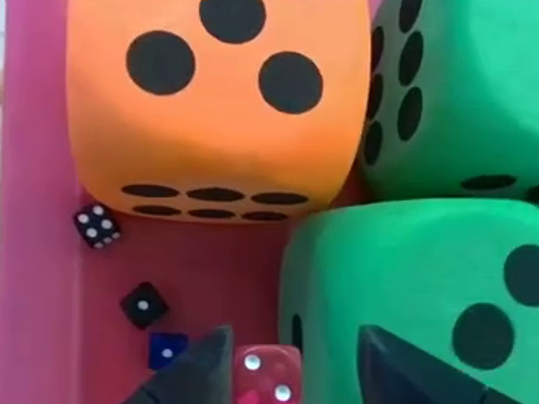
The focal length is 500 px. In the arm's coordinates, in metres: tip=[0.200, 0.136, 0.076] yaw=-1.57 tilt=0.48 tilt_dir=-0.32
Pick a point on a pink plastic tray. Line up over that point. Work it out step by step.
Pink plastic tray: at (34, 207)
Spot straight below the gripper: (244, 327)
Offset right in the picture ≈ -0.081 m
Offset up in the picture ≈ 0.046 m
Picture right, in the arm's axes = (cos(yaw), sin(yaw)) = (cos(-1.57), sin(-1.57)) = (0.001, -1.000)
Picture up, in the arm's axes = (-sin(yaw), cos(yaw)) = (1.000, 0.001)
Move = offset right × picture right + offset up × picture up = -0.081 × (0.001, -1.000) + 0.046 × (1.000, 0.001) = (0.046, 0.081) m
Target = tip + move = (0.200, 0.136) + (0.046, 0.081) = (0.246, 0.217) m
Length of the move = √(0.046² + 0.081²) = 0.093 m
Lined up before moving (within 0.02 m)? 0.093 ≥ 0.02, so no
